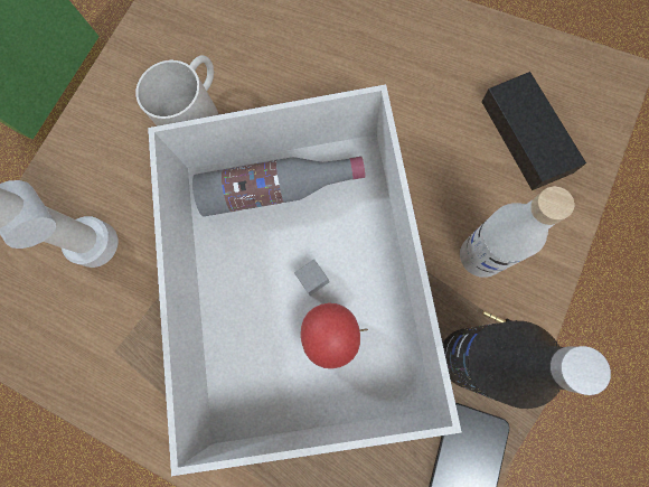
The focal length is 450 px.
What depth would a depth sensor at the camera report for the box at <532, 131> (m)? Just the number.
0.610

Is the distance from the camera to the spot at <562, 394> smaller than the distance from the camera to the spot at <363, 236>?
No.

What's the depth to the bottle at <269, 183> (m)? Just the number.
0.592

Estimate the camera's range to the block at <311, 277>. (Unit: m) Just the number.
0.586

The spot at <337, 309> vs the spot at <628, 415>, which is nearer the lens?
spot at <337, 309>

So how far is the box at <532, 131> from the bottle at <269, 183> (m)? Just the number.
0.362

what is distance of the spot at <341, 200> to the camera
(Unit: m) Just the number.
0.640

